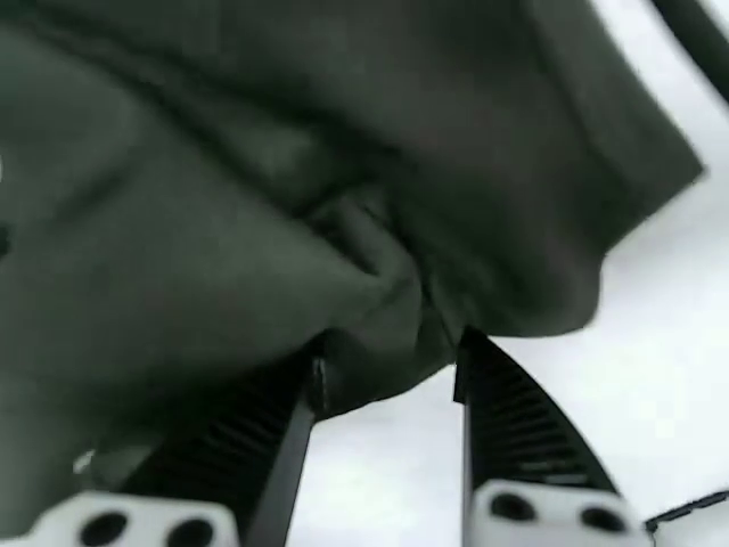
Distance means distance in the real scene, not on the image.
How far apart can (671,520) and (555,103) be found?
8.18 inches

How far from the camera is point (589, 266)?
0.472 feet

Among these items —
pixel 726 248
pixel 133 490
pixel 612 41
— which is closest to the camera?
pixel 133 490

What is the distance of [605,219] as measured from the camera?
0.138m

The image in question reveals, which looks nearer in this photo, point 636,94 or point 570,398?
point 636,94

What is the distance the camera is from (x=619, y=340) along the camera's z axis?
0.550ft

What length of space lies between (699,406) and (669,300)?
59mm

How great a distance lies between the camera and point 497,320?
150 mm

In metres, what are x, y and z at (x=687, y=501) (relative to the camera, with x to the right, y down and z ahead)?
(0.141, 0.099, 0.223)

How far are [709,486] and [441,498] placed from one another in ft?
0.385

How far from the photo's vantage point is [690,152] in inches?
5.17

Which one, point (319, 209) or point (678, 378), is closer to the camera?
point (319, 209)

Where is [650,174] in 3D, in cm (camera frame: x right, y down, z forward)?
(7.3, -2.5, 13.1)

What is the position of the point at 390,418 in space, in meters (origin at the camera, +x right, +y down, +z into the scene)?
(0.009, 0.050, 0.177)

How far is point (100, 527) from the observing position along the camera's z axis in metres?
0.072

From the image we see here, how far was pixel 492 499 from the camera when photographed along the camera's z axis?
76 millimetres

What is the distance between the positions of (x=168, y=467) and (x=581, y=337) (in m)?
0.130

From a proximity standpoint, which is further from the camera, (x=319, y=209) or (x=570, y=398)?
(x=570, y=398)

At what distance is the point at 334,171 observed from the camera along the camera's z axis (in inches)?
4.79

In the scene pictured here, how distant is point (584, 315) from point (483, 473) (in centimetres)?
8.9

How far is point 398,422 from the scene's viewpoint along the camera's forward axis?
0.587 ft

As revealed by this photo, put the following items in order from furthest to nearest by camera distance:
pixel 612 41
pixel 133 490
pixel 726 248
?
pixel 726 248
pixel 612 41
pixel 133 490

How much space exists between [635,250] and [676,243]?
0.013 m
